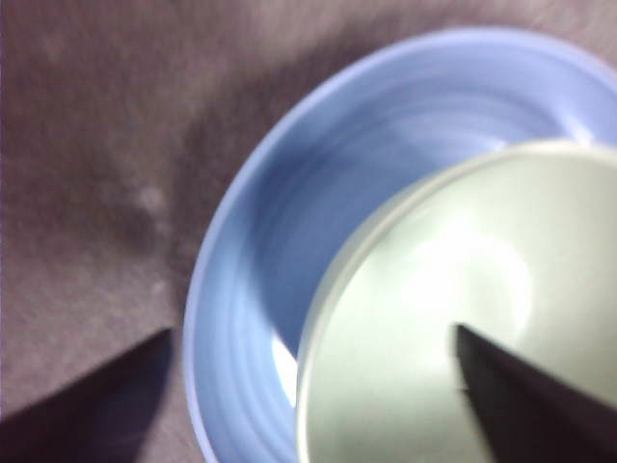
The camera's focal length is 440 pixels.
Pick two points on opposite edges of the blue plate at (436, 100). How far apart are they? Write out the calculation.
Actual size ≈ 15.8 cm
Edge pixels: (187, 390), (544, 37)
Size in pixels = √((544 − 187)² + (390 − 37)²) = 502 px
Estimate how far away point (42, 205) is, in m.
0.14
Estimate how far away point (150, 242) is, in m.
0.15
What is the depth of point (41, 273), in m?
0.15
